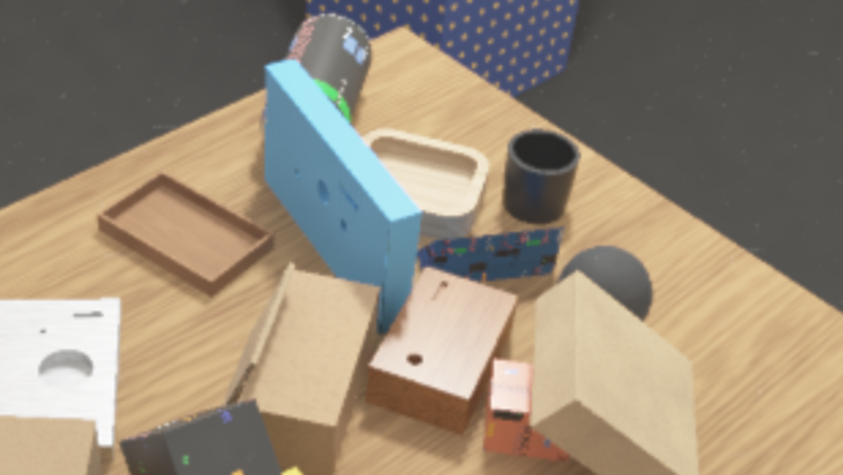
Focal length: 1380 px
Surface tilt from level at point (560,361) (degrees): 52
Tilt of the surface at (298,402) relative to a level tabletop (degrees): 1
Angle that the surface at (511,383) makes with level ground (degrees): 0
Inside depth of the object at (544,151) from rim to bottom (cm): 4.4
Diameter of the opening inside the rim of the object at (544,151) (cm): 4.7
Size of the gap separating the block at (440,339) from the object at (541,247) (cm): 1.7
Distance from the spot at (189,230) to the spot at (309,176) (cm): 10.2
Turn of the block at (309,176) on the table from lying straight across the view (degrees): 60
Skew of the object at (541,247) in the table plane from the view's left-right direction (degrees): 15
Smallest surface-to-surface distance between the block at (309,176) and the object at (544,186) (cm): 12.7
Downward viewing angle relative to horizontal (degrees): 41
